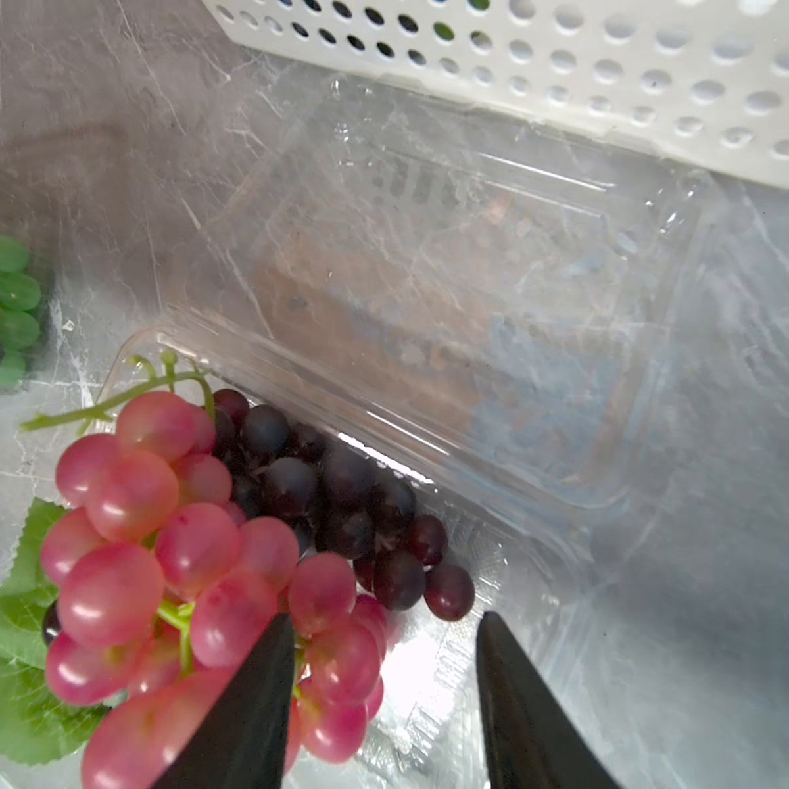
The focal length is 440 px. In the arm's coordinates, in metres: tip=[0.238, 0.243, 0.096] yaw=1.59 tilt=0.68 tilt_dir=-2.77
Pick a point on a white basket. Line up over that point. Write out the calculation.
White basket: pixel (751, 89)
Spot straight below the gripper: (438, 569)
Offset right in the picture: about 0.100 m
Offset up in the picture: about 0.138 m
Picture right, in the arm's axes = (cos(yaw), sin(yaw)) = (cos(1.59), sin(1.59)) = (-0.019, 1.000)
Picture up, in the arm's axes = (-sin(yaw), cos(yaw)) = (-1.000, -0.019)
Move = offset right * picture right + offset up * picture up = 0.100 * (-0.019, 1.000) + 0.138 * (-1.000, -0.019) = (-0.140, 0.097) m
Goal = tip + move = (0.238, 0.243) + (-0.140, 0.097) = (0.098, 0.340) m
Length of the move = sqrt((-0.140)^2 + 0.097^2) = 0.170 m
Already lined up (within 0.02 m)? 0.170 >= 0.02, so no
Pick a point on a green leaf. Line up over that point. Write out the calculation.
Green leaf: pixel (37, 730)
Spot straight below the gripper: (438, 569)
Offset right in the picture: about -0.123 m
Offset up in the picture: about -0.045 m
Picture right, in the arm's axes = (cos(yaw), sin(yaw)) = (cos(1.59), sin(1.59)) = (-0.019, 1.000)
Picture up, in the arm's axes = (-sin(yaw), cos(yaw)) = (-1.000, -0.019)
Move = offset right * picture right + offset up * picture up = -0.123 * (-0.019, 1.000) + (-0.045) * (-1.000, -0.019) = (0.047, -0.122) m
Goal = tip + move = (0.238, 0.243) + (0.047, -0.122) = (0.285, 0.121) m
Length of the move = sqrt(0.047^2 + (-0.122)^2) = 0.131 m
Already lined up (within 0.02 m)? 0.131 >= 0.02, so no
